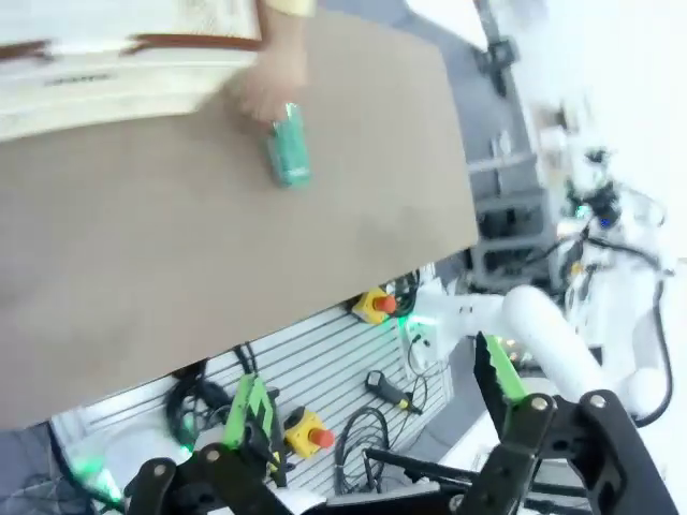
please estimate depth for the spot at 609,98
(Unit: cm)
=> It's 333.0 centimetres away.
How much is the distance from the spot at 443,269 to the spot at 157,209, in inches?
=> Approximately 104.9 inches.
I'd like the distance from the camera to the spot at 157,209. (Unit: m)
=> Somewhere near 0.466 metres.
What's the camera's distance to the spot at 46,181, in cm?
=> About 35.5 centimetres from the camera.
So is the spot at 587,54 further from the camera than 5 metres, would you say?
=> No
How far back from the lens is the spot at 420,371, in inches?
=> Depth: 42.7 inches.
